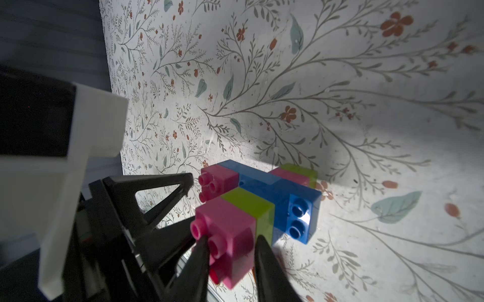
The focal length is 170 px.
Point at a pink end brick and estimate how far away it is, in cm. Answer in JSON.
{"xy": [217, 178], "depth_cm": 14.4}
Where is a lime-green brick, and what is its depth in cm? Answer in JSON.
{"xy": [259, 208], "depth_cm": 10.2}
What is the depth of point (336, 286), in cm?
16.5
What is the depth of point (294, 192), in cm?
12.1
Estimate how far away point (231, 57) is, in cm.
21.3
